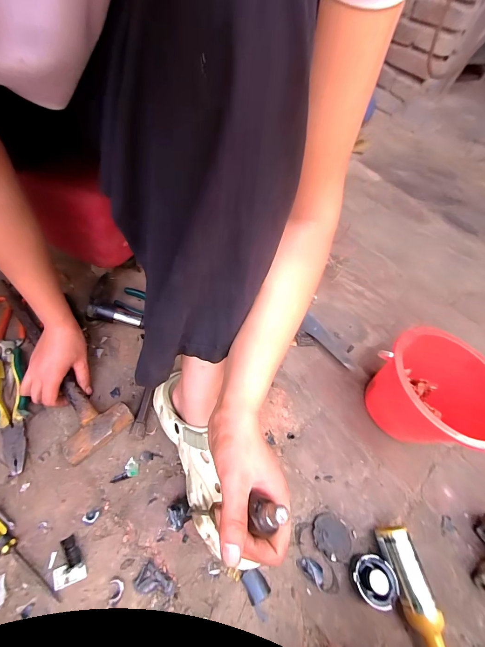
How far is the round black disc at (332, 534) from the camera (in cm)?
40.5
